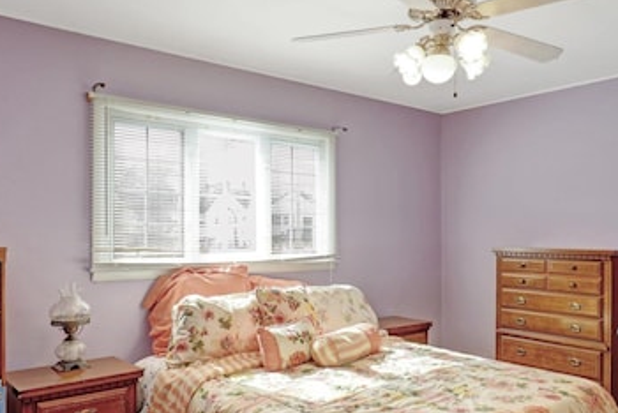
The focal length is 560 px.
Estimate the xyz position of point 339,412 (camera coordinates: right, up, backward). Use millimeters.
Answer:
(123, -822, -2155)

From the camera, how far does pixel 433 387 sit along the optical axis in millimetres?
2481

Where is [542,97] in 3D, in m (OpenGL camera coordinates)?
(1.86, 0.85, -4.52)

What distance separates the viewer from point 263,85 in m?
4.02

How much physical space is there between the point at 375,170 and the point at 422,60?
2.35 metres

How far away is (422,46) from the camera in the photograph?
235 cm

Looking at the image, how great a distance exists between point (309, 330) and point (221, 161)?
4.44 feet

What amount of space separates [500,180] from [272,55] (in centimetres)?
230

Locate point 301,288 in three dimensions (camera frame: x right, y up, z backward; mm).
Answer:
(-50, -522, -3469)

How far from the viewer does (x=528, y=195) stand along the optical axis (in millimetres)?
4578

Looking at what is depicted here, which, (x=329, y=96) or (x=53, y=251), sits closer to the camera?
(x=53, y=251)

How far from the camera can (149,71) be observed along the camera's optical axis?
346 cm

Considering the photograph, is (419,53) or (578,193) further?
(578,193)

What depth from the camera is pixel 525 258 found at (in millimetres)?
4042

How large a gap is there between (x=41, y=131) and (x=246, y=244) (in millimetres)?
1441

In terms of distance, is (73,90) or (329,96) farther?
(329,96)

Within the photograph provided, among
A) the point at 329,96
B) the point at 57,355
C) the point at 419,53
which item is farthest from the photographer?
the point at 329,96

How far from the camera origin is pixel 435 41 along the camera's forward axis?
2344 mm

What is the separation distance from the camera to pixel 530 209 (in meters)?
4.56

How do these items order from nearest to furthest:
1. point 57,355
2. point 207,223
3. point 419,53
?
point 419,53, point 57,355, point 207,223

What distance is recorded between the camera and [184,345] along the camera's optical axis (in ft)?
9.40

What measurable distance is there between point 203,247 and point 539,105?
9.50 feet

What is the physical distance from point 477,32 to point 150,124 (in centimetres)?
202
